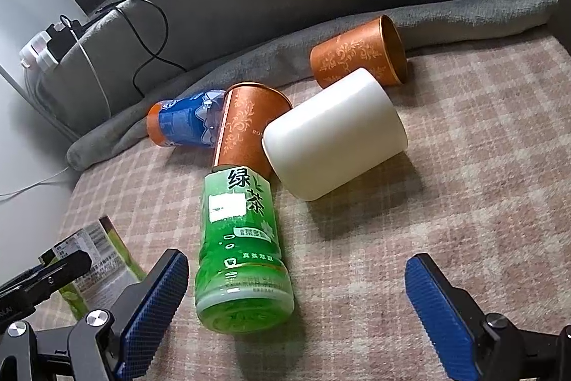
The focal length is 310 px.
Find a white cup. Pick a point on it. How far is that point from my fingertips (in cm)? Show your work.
Where the fingertips would meet: at (297, 257), depth ≈ 12.9 cm
White cup: at (347, 129), depth ≈ 20.9 cm
Forward = object depth - fingertip depth = 20.9 - 12.9 = 8.0 cm
Right of the fingertips ≈ 3.5 cm
Down from the fingertips ≈ -6.5 cm
Straight-line distance = √(forward² + right² + down²) = √(8.0² + 3.5² + (-6.5)²) = 10.9 cm
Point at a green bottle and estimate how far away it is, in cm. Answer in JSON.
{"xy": [243, 289], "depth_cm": 16.8}
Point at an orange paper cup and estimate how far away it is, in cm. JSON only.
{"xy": [374, 47], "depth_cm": 25.4}
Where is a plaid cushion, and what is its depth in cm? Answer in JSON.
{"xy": [520, 182], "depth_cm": 18.6}
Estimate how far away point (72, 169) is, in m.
0.58
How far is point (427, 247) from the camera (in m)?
0.20
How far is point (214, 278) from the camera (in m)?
0.17
